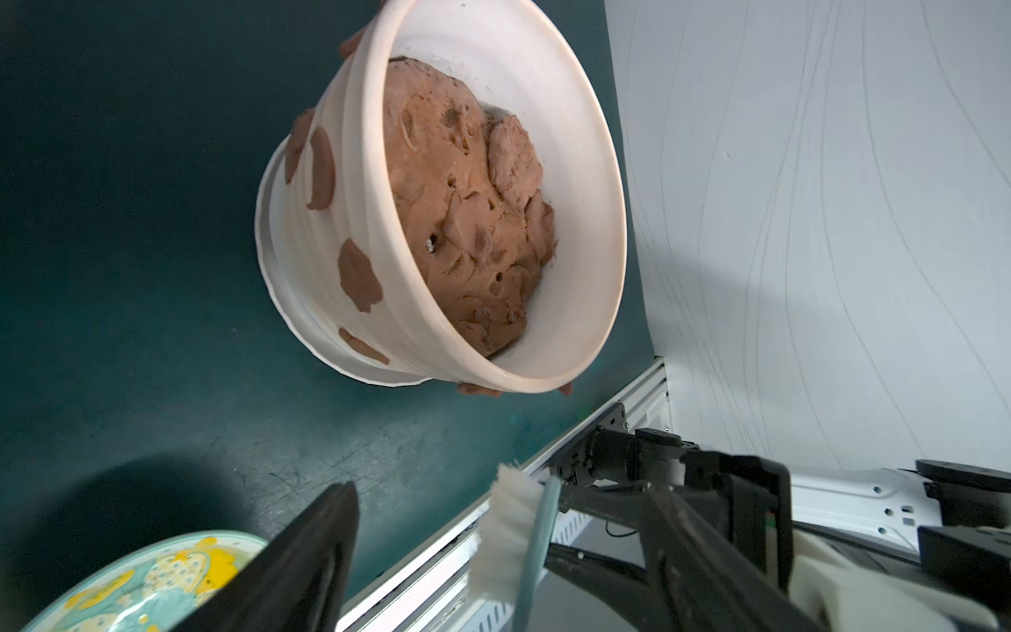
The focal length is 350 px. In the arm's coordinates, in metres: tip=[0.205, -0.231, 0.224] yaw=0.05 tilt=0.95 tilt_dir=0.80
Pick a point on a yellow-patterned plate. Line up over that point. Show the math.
Yellow-patterned plate: pixel (152, 586)
Spot straight below the gripper: (277, 411)
Error right in the picture ~ -0.058 m
Error up in the picture ~ -0.071 m
Picture right, in the arm's axes = (cos(yaw), sin(yaw)) = (cos(0.05), sin(0.05)) = (0.999, 0.050)
Picture up, in the arm's axes = (-sin(yaw), cos(yaw)) = (-0.050, 0.999)
Move = error right * picture right + error up * picture up = -0.058 * (0.999, 0.050) + (-0.071) * (-0.050, 0.999) = (-0.054, -0.074) m
New position = tip + move = (0.205, -0.231) + (-0.054, -0.074) = (0.151, -0.305) m
Distance to move = sqrt((-0.054)**2 + (-0.074)**2) = 0.092 m
Lined up already (within 0.02 m)? 0.092 >= 0.02, so no
